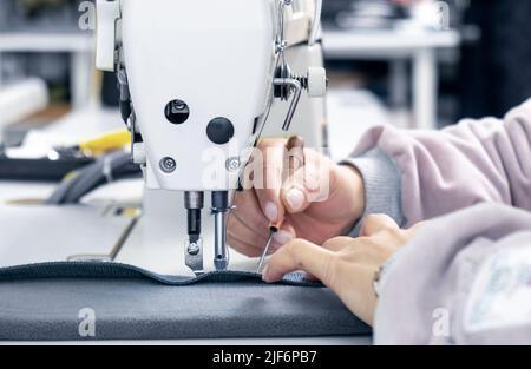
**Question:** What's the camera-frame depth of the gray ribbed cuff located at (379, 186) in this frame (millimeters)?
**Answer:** 1573 millimeters

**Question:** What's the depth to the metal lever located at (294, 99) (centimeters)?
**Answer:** 146.5 centimeters

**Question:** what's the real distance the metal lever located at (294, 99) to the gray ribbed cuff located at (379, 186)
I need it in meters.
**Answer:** 0.160 meters

